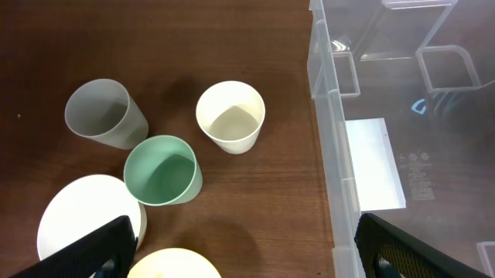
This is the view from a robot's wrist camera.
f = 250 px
Prompt: Is the green cup in the direction the gripper goes when it moves right in the camera image?
1) no
2) yes
Response: 1

Prompt: A crop window starts centred on the image; to move it farther from the container at [401, 57], should it slide right or left?
1) right
2) left
Response: 2

Prompt: With x increasing rightward, is the step dx from the image centre to the white bowl at [95, 199] positive?
1) yes
2) no
Response: 2

Prompt: Once the photo is flipped top to bottom, which side of the frame holds the white bowl at [95, 199], left or right?
1) right
2) left
Response: 2

